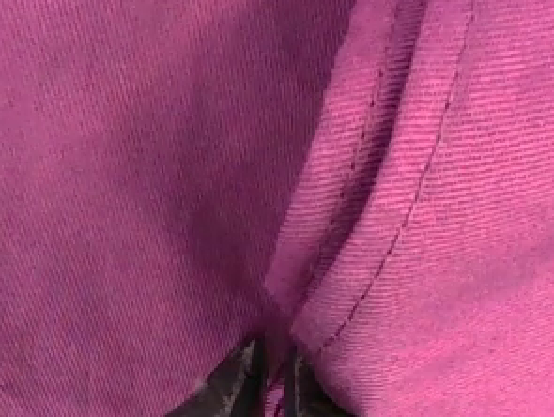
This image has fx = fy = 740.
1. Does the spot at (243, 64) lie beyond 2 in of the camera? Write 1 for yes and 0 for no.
1
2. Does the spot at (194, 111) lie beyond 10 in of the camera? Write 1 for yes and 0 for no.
0
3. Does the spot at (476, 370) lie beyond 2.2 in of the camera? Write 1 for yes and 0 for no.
1
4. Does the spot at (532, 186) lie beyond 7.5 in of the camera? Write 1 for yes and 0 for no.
0
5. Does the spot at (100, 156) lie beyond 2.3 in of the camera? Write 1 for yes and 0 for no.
1
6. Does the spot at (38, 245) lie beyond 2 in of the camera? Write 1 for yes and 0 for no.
1
